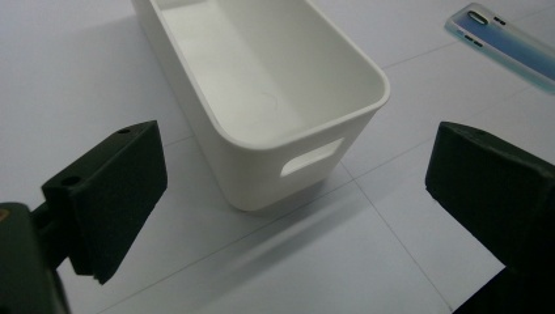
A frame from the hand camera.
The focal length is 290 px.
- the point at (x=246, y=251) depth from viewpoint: 0.19 m
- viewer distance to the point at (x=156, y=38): 0.21 m
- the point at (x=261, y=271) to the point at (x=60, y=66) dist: 0.25 m
